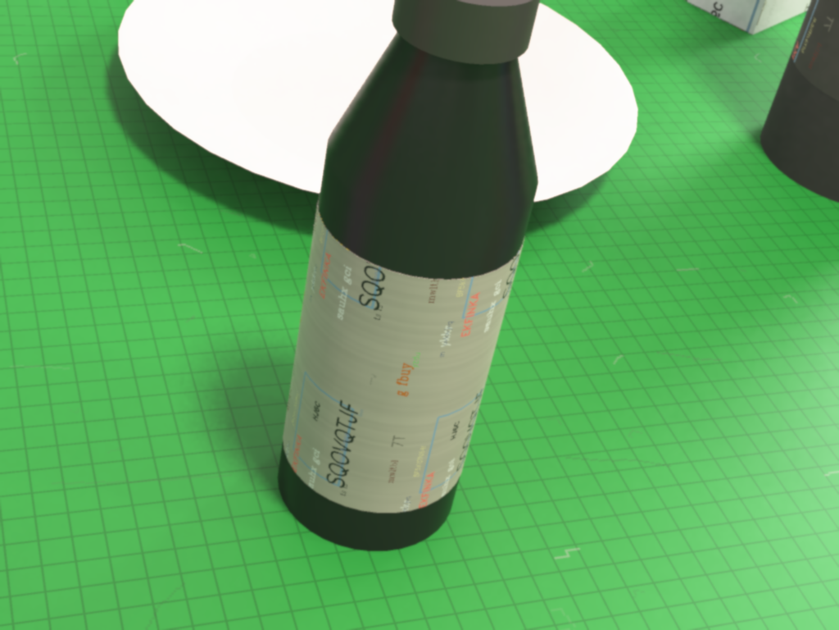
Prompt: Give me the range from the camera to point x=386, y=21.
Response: Roughly 577 millimetres.

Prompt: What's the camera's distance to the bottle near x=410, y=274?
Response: That's 294 millimetres.

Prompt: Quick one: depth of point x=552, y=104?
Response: Estimated at 538 millimetres.

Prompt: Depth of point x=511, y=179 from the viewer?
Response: I'd estimate 290 millimetres.

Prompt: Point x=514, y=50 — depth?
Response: I'd estimate 275 millimetres.

